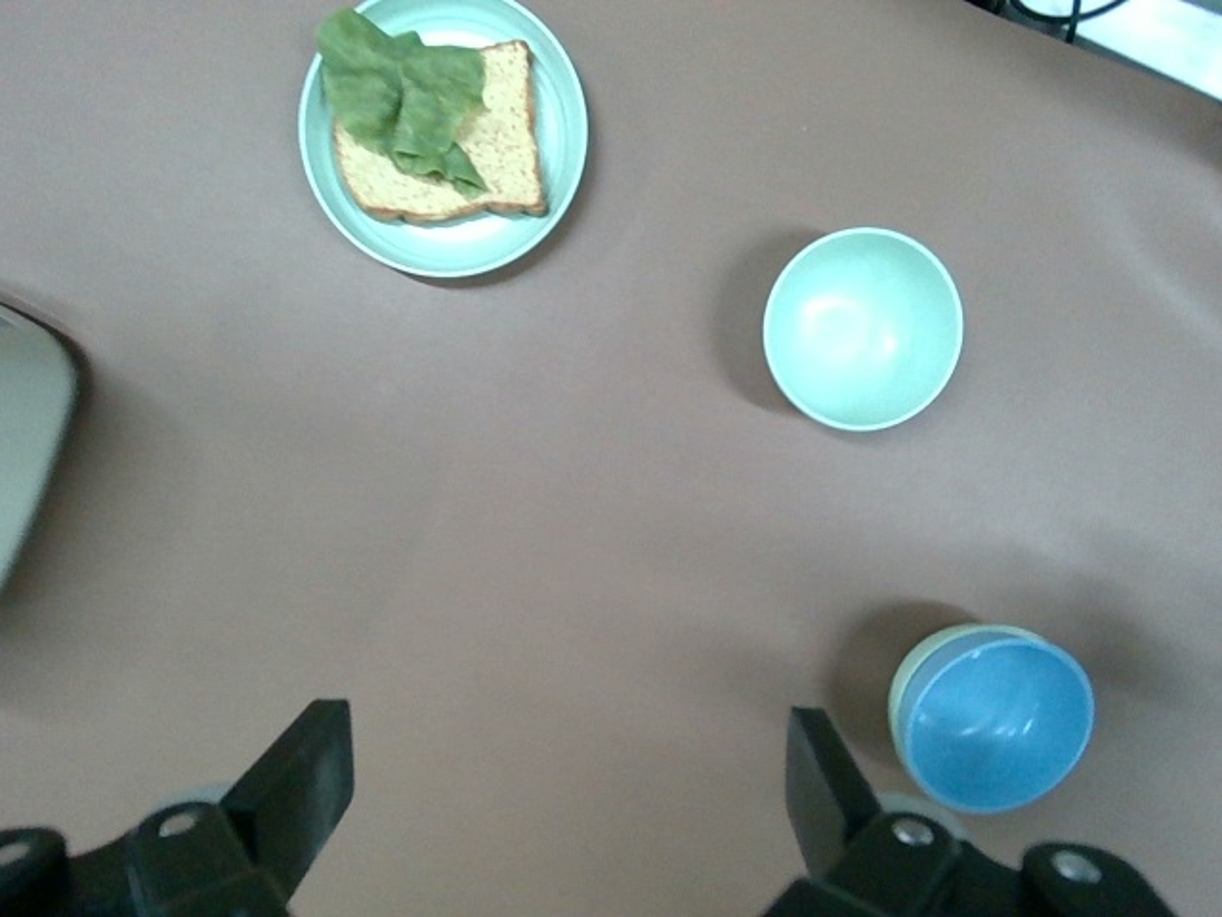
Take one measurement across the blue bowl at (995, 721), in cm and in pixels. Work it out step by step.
Physical span ≈ 13.0 cm
Edge pixels: (896, 724), (1093, 724)
Span in the image = 1093 − 896 = 197 px
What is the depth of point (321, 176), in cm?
51.7
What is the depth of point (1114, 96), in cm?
53.3
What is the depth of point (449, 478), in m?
0.557
